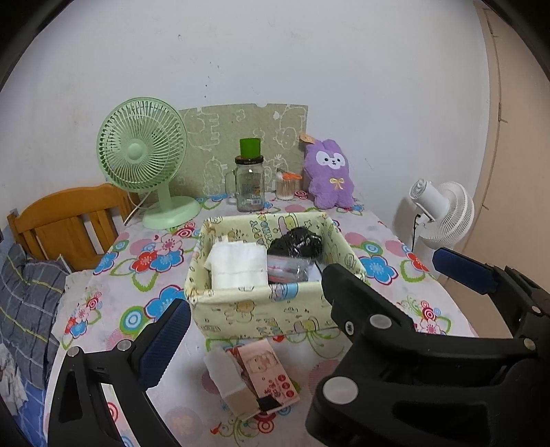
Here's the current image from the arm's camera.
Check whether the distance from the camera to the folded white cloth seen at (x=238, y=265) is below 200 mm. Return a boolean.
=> False
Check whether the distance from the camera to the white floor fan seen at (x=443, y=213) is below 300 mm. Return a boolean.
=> False
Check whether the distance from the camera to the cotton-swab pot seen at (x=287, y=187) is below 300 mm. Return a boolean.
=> False
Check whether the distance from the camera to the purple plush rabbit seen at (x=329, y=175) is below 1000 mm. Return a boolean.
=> True
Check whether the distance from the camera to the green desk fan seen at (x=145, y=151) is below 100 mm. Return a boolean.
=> False
